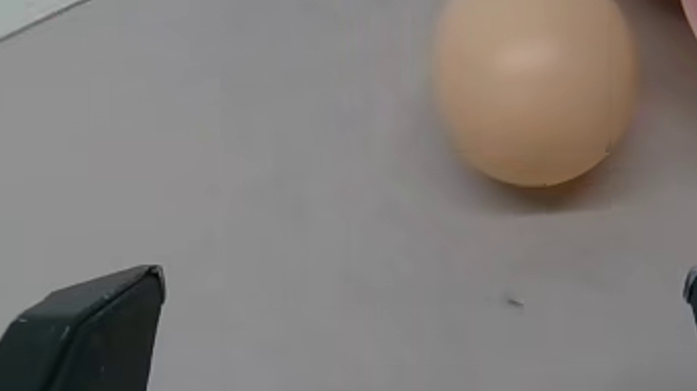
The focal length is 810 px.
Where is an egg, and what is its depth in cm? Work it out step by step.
Location: (534, 51)
Opposite edges: (433, 72), (636, 72)
Size in the image = 636 - 433 = 203 px
Real size ≈ 3.6 cm
Distance from the camera = focal length · real size / size in the image = 810 · 3.6 / 203 = 14.4 cm
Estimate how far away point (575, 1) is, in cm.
14.3
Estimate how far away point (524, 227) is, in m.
0.152
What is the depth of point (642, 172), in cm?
15.4
